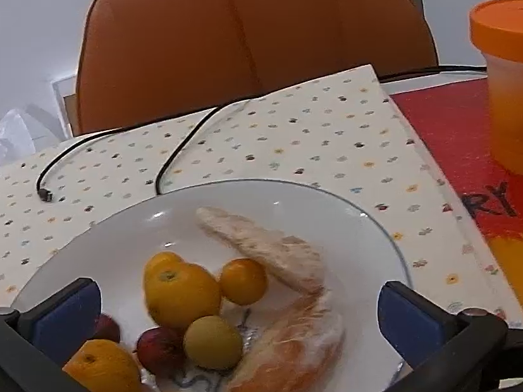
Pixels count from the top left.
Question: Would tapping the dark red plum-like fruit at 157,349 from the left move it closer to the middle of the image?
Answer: yes

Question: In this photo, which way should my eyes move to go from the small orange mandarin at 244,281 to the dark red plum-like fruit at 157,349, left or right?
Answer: left

